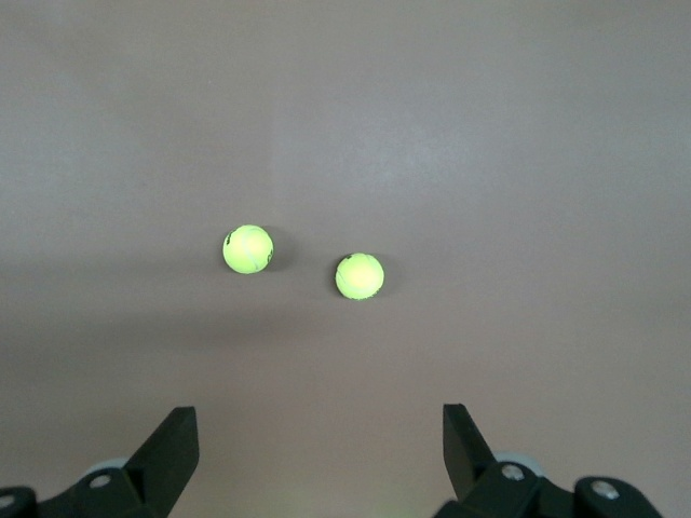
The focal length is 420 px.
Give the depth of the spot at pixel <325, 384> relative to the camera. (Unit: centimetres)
Estimated at 65cm.

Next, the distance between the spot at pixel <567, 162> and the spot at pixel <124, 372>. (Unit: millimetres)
approx 733mm

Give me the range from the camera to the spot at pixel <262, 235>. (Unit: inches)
I'd say 22in.

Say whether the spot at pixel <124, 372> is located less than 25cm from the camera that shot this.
no

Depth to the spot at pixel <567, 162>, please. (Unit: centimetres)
61cm, roughly.

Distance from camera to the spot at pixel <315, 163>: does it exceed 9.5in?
yes

